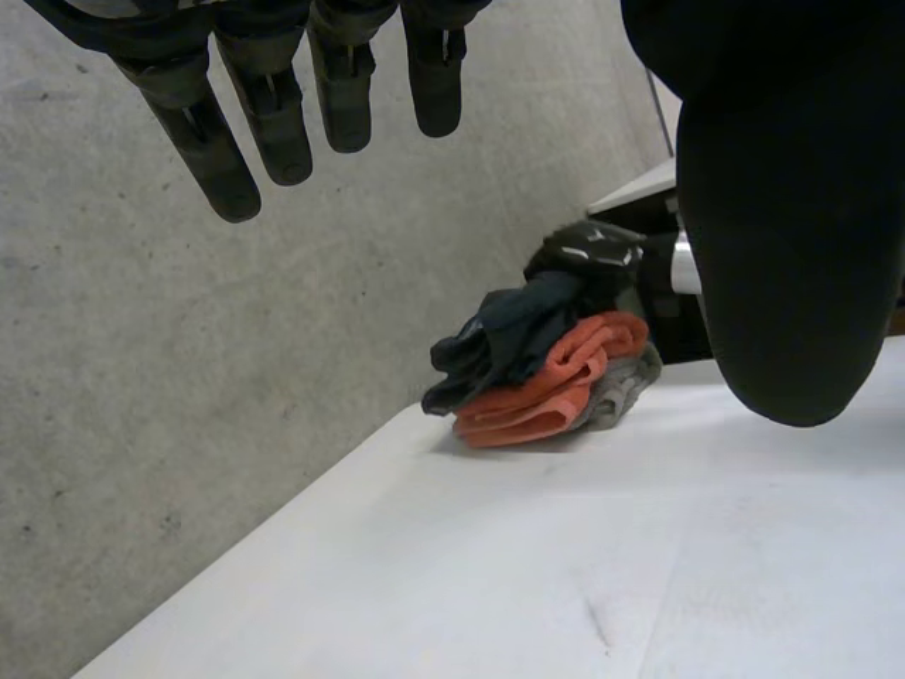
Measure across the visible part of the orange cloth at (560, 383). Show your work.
Real size: about 23.9 cm
Edge pixels: (475, 446), (643, 324)
Size in pixels = sqrt((643 - 475)^2 + (446 - 324)^2) = 208 px
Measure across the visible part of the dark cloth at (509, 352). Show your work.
Real size: about 8.5 cm
Edge pixels: (475, 316), (532, 376)
Size in pixels = sqrt((532 - 475)^2 + (376 - 316)^2) = 83 px
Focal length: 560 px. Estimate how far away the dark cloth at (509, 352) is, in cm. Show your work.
Distance = focal length * real size / size in pixels = 560 * 8.5 / 83 = 57.3 cm
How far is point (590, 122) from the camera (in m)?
1.82
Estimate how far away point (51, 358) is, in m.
0.58
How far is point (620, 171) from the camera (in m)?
1.98
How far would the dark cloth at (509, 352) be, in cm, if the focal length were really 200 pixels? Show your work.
Distance = focal length * real size / size in pixels = 200 * 8.5 / 83 = 20.5 cm
